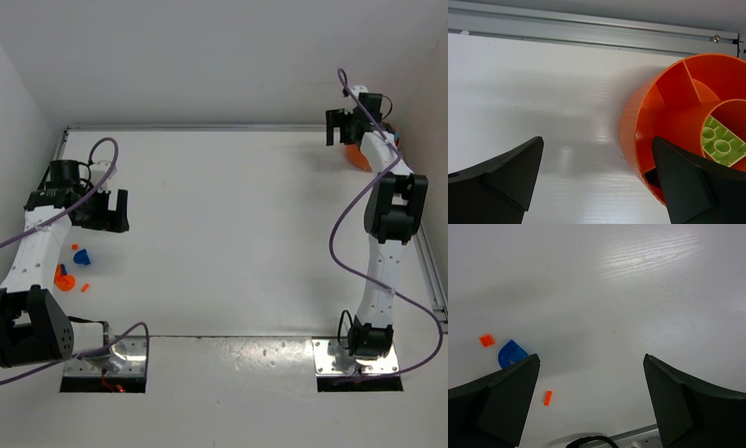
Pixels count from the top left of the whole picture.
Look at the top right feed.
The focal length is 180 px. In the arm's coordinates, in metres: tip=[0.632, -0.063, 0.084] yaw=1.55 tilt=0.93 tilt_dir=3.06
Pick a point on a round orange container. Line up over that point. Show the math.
Round orange container: at (634, 126)
Going straight down, the gripper lands at: (591, 135)
Gap right in the image ≈ 0.031 m
Gap up in the image ≈ 0.012 m
Image right, in the arm's axes = (cos(yaw), sin(yaw)) = (cos(1.55), sin(1.55)) = (0.021, 1.000)
Image up, in the arm's axes = (-sin(yaw), cos(yaw)) = (-1.000, 0.021)
Move = gap right × image right + gap up × image up = 0.031 × (0.021, 1.000) + 0.012 × (-1.000, 0.021) = (-0.011, 0.031) m
New position = tip + move = (0.632, -0.063) + (-0.011, 0.031) = (0.621, -0.032) m
Length of the move = √((-0.011)² + 0.031²) = 0.033 m
Lined up to begin with (within 0.02 m)? 0.033 ≥ 0.02, so no
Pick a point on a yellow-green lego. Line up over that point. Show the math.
Yellow-green lego: at (723, 141)
Going straight down, the gripper lands at: (591, 135)
Gap right in the image ≈ 0.110 m
Gap up in the image ≈ -0.003 m
Image right, in the arm's axes = (cos(yaw), sin(yaw)) = (cos(1.55), sin(1.55)) = (0.021, 1.000)
Image up, in the arm's axes = (-sin(yaw), cos(yaw)) = (-1.000, 0.021)
Move = gap right × image right + gap up × image up = 0.110 × (0.021, 1.000) + (-0.003) × (-1.000, 0.021) = (0.005, 0.110) m
New position = tip + move = (0.632, -0.063) + (0.005, 0.110) = (0.637, 0.047) m
Length of the move = √(0.005² + 0.110²) = 0.110 m
Lined up to begin with (within 0.02 m)? 0.110 ≥ 0.02, so no
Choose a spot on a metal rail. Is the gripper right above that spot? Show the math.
Metal rail: at (588, 30)
Going straight down, the gripper lands at: (591, 135)
Gap right in the image ≈ -0.004 m
Gap up in the image ≈ 0.152 m
Image right, in the arm's axes = (cos(yaw), sin(yaw)) = (cos(1.55), sin(1.55)) = (0.021, 1.000)
Image up, in the arm's axes = (-sin(yaw), cos(yaw)) = (-1.000, 0.021)
Move = gap right × image right + gap up × image up = -0.004 × (0.021, 1.000) + 0.152 × (-1.000, 0.021) = (-0.152, -0.001) m
New position = tip + move = (0.632, -0.063) + (-0.152, -0.001) = (0.480, -0.064) m
Length of the move = √((-0.152)² + (-0.001)²) = 0.152 m
Lined up (within 0.02 m)? 0.152 ≥ 0.02, so no
